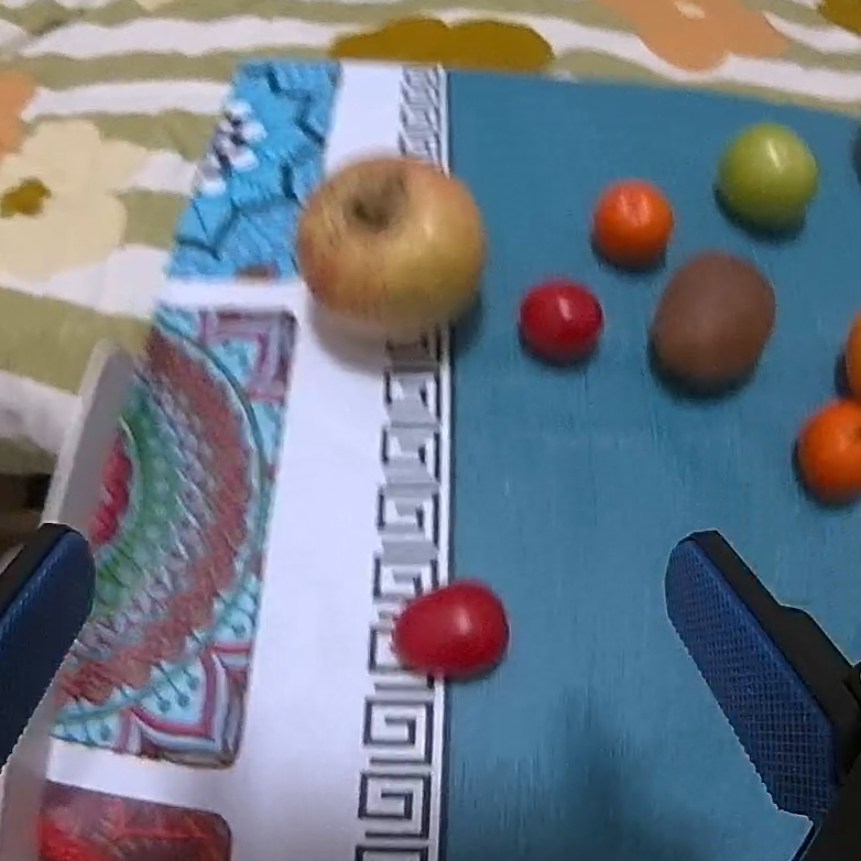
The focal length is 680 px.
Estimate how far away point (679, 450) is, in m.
0.242
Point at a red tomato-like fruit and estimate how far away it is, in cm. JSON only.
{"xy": [451, 630], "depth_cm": 18.6}
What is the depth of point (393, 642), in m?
0.195
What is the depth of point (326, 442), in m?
0.250
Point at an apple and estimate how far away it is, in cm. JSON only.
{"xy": [390, 238], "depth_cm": 23.3}
